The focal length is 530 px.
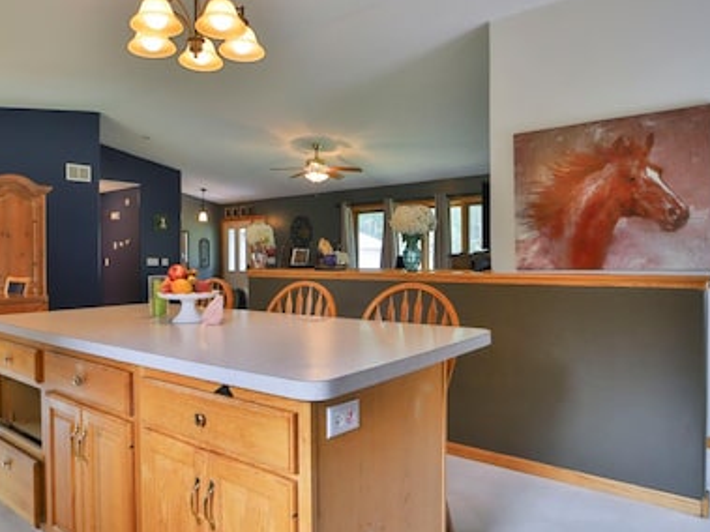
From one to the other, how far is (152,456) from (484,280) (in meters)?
1.86

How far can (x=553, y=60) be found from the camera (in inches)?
140

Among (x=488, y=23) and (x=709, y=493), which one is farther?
(x=488, y=23)

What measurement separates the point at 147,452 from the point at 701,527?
86.1 inches

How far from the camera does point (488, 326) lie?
280 centimetres

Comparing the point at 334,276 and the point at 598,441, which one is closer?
the point at 598,441

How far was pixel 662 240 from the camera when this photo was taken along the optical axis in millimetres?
3160

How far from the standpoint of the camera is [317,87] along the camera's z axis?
504 cm

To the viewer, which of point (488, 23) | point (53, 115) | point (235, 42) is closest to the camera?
point (235, 42)

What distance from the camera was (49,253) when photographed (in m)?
5.91

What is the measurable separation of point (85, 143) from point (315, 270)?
13.1ft

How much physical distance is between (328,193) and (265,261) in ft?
12.1

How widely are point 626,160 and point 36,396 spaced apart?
11.1 feet

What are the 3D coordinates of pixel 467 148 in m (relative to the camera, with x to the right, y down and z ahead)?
(1.50, -1.56, 6.90)

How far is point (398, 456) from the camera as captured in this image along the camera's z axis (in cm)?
139

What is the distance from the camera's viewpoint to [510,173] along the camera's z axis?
3.80 metres

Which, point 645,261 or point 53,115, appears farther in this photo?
point 53,115

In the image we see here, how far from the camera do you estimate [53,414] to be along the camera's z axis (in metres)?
1.92

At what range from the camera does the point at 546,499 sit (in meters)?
2.44

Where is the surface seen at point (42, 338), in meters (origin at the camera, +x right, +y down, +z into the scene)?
(-1.06, 0.24, 1.85)

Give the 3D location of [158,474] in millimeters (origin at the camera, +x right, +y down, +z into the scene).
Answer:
(-539, 573, 1502)

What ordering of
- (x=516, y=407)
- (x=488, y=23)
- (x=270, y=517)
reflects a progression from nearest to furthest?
(x=270, y=517)
(x=516, y=407)
(x=488, y=23)

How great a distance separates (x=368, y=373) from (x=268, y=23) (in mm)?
3456
